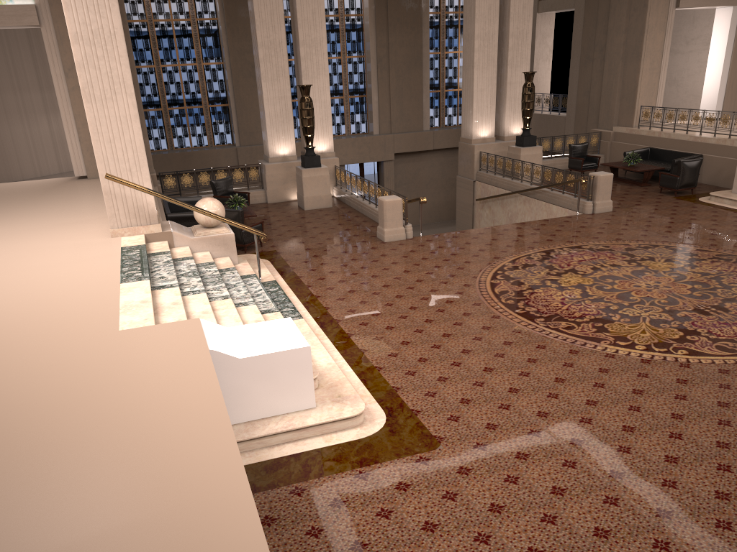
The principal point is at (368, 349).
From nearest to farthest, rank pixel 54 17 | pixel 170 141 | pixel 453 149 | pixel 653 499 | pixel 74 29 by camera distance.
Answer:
pixel 653 499 → pixel 74 29 → pixel 54 17 → pixel 170 141 → pixel 453 149

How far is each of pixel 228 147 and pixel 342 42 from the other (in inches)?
220

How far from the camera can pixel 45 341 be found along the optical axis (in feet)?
19.6

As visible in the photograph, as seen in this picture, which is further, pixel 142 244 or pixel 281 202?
pixel 281 202

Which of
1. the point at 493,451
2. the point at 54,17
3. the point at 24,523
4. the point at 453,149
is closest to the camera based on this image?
the point at 24,523

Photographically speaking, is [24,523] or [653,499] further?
[653,499]

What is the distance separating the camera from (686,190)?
15.5 metres

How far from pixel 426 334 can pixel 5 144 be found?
18.6 m

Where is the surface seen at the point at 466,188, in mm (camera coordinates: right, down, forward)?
(2834, -4657, 18430)

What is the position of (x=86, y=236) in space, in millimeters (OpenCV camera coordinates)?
(-4337, -1735, 9760)

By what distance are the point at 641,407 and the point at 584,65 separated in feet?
56.9

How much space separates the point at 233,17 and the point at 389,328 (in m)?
16.8

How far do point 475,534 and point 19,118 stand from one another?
2153cm

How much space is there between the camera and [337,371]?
22.8 ft

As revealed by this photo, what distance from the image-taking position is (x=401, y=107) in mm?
23582

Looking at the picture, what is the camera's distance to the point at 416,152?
24750 millimetres

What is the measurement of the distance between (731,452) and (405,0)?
21.3 m

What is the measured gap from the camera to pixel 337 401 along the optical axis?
6.34 meters

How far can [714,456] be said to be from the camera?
5.46m

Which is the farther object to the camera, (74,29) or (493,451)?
(74,29)

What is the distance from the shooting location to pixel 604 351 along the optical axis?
7447 mm

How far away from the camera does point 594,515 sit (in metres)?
4.84

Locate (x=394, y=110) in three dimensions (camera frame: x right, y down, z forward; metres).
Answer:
(0.95, -8.86, 23.53)
